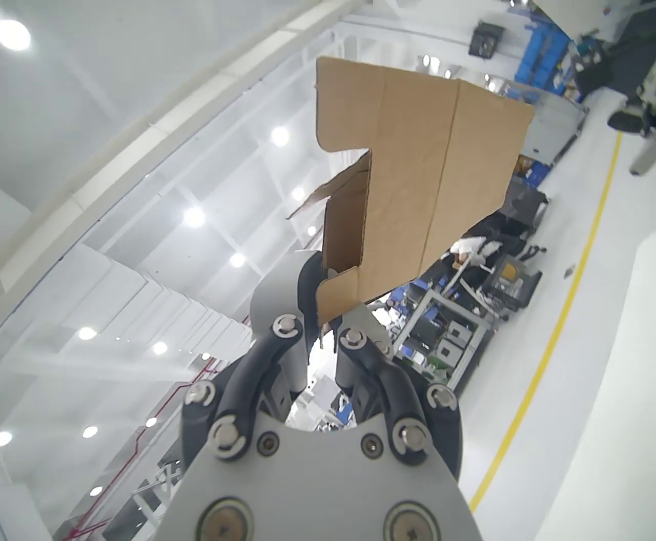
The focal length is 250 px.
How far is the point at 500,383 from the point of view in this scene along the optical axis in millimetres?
2060

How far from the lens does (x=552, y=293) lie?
82.93 inches

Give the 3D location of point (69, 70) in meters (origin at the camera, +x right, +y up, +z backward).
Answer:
(-4.666, 3.786, -3.960)

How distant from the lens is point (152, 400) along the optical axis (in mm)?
10739

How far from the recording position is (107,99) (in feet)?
15.28

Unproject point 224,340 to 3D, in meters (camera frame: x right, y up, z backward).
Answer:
(-4.586, -3.196, -11.693)

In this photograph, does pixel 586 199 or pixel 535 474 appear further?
pixel 586 199

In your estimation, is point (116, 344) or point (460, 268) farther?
point (116, 344)

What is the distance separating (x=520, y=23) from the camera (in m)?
4.64

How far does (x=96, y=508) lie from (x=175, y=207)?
45.878 ft

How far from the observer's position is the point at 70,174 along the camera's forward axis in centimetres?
471.0

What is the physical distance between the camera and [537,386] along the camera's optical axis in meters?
1.58

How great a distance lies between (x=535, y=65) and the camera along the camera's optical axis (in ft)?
15.61

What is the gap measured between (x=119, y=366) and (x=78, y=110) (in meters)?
8.08

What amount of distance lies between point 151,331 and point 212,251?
3500 millimetres

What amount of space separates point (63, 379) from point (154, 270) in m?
4.27

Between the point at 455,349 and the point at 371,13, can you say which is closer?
the point at 455,349

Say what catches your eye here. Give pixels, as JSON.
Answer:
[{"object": "carton", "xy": [426, 169]}]
